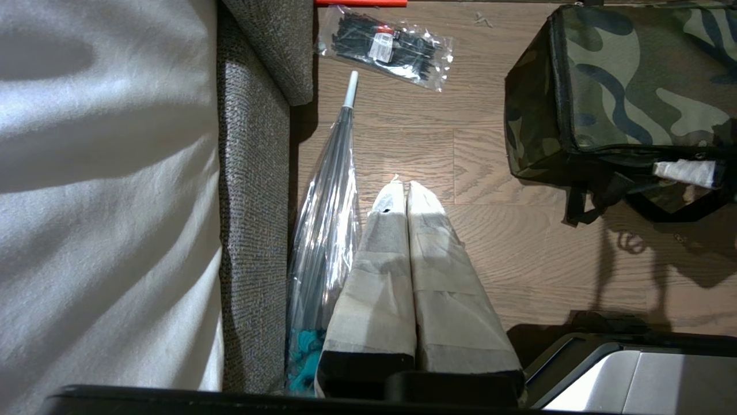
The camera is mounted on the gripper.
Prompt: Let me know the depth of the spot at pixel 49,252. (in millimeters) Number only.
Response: 143

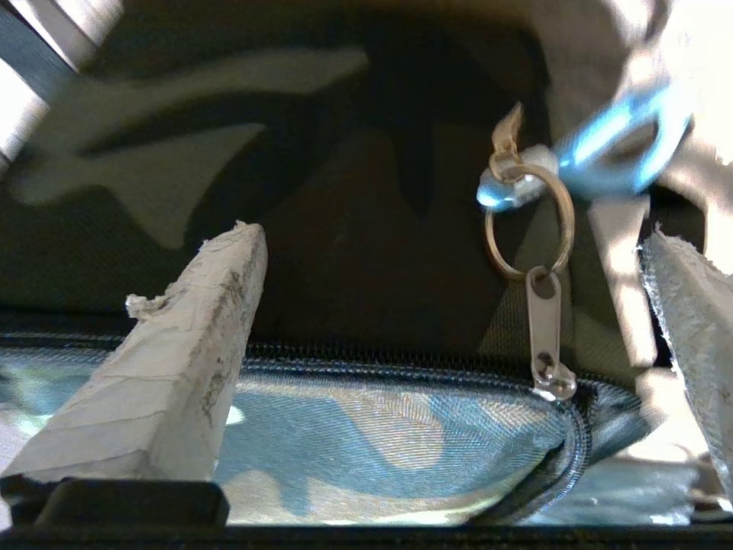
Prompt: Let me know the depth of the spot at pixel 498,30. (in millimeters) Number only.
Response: 213

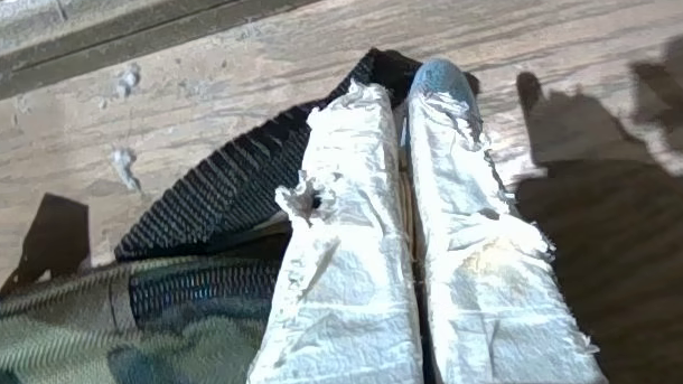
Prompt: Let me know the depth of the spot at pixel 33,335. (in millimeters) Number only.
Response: 189

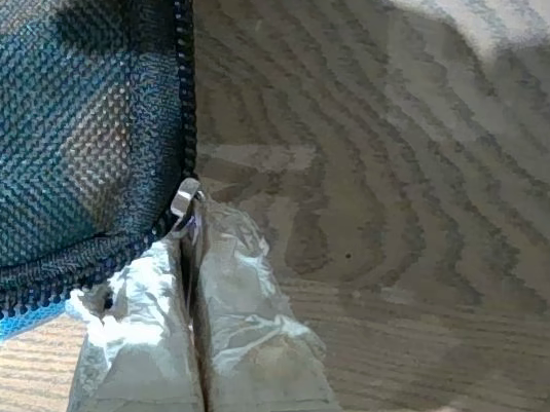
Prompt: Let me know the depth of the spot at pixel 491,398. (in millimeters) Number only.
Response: 352

